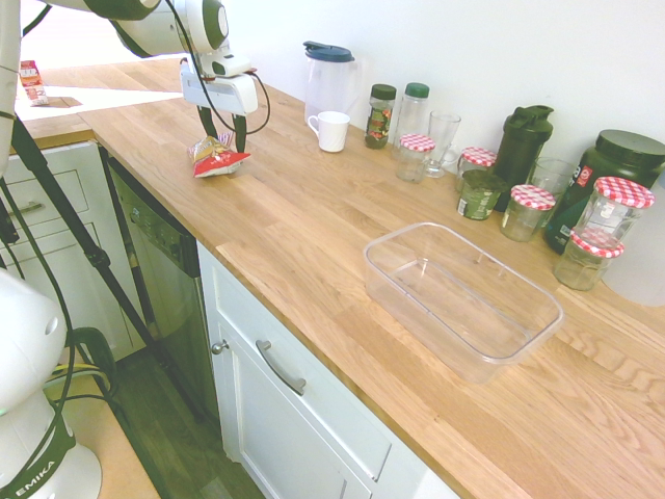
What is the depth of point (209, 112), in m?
0.91
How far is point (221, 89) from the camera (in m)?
0.83
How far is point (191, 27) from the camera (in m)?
0.67
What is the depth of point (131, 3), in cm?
33.7
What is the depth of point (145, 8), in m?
0.36
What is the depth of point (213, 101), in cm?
85.6
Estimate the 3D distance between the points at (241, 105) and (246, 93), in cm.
2.7
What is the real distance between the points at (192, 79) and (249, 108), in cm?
15.9
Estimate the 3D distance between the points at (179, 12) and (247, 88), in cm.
18.0
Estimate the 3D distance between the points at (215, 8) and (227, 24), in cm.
5.3
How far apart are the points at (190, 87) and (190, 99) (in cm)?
2.8
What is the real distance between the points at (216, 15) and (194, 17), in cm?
3.8
